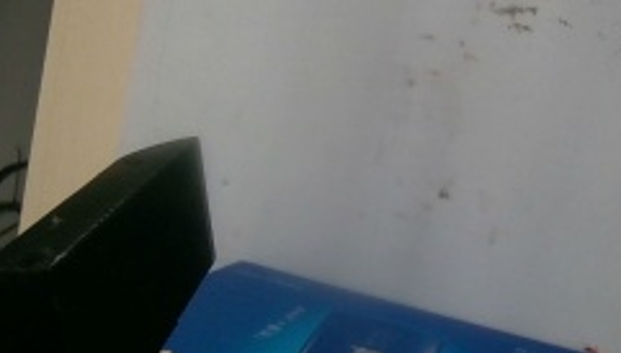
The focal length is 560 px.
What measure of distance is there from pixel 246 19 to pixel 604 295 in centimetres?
30.1

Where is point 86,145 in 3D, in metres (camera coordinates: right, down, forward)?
(-0.174, -0.025, 0.475)

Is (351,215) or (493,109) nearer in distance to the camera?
(493,109)

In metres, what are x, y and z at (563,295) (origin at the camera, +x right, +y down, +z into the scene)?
(0.159, 0.075, 0.336)

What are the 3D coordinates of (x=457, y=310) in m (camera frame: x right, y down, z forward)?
(0.097, 0.088, 0.361)

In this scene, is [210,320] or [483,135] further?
[483,135]

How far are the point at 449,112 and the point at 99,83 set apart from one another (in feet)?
0.913

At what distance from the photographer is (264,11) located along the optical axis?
0.395 metres

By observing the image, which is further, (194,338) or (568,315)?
(568,315)

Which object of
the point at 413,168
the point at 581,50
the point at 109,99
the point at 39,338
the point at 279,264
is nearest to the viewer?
the point at 39,338

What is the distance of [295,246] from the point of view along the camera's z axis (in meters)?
0.399

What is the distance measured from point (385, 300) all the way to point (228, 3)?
0.234 m

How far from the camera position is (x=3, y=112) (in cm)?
137.9

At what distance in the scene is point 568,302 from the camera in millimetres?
335

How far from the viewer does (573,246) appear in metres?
0.331

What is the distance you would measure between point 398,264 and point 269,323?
0.106m

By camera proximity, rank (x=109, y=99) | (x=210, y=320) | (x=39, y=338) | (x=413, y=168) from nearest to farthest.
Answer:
(x=39, y=338)
(x=210, y=320)
(x=413, y=168)
(x=109, y=99)

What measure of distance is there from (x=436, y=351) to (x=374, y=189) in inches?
4.57

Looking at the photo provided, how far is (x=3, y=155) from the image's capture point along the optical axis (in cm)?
138.7

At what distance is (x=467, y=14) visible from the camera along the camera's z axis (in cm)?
34.5

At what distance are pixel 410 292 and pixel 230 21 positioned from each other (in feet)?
0.742

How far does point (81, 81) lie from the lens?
47.3 centimetres

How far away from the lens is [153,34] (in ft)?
1.419
